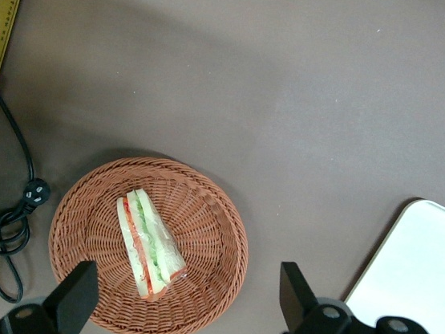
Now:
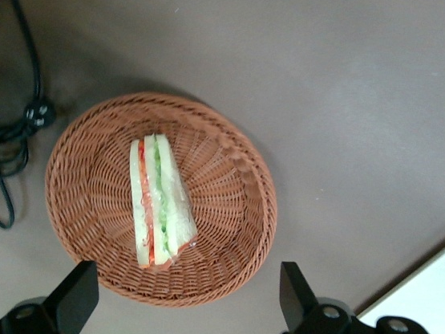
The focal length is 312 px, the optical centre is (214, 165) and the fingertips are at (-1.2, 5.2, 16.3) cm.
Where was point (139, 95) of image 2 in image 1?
[117, 161]
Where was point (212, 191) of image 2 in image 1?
[190, 226]
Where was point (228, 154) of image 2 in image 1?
[196, 193]
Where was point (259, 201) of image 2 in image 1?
[229, 226]
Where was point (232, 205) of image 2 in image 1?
[209, 234]
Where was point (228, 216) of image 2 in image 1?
[208, 245]
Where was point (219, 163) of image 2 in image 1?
[191, 202]
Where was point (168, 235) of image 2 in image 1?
[160, 267]
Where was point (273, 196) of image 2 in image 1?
[239, 218]
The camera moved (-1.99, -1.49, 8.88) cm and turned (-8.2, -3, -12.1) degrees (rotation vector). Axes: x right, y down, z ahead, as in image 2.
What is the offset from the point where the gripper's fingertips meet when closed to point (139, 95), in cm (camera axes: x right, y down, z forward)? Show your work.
In image 1: (117, 161)
Lens distortion: small
Corrected for the turn = (117, 161) rotated by (8.2, 3, 12.1) degrees = (141, 98)
Shift in y = 98 − 95 = 3 px, too small to triangulate
Estimated depth ≈ 33.6 cm
Right of the camera = (x − centre x) × depth / focal length = (139 − 214) × 33.6 / 312 = -8.1 cm
Down from the camera = (y − centre y) × depth / focal length = (95 − 165) × 33.6 / 312 = -7.5 cm
From the fingertips = (right, down, depth) − fingertips = (-8.1, -7.5, 33.6) − (-1.2, 5.2, 16.3) = (-6.9, -12.7, 17.3) cm
Would the fingertips close on that exact spot? no
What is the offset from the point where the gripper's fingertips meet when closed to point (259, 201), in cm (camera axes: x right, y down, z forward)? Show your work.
In image 1: (229, 226)
Lens distortion: small
Corrected for the turn = (229, 226) rotated by (8.2, 3, 12.1) degrees = (237, 184)
Shift in x = 237 − 259 = -22 px
Pixels from centre = 237 − 214 = 23 px
Depth = (focal length × move right − pixels from centre × move ahead) / shift = (312 × (-1.99) − 23 × 8.88) / (-22) = (-620.88 − 204.24) / (-22) = -825.12 / (-22) = 37.5 cm
Right of the camera = (x − centre x) × depth / focal length = (259 − 214) × 37.5 / 312 = 5.4 cm
Down from the camera = (y − centre y) × depth / focal length = (201 − 165) × 37.5 / 312 = 4.3 cm
From the fingertips = (right, down, depth) − fingertips = (5.4, 4.3, 37.5) − (-1.2, 5.2, 16.3) = (6.6, -0.9, 21.2) cm
Would the fingertips close on that exact spot? no
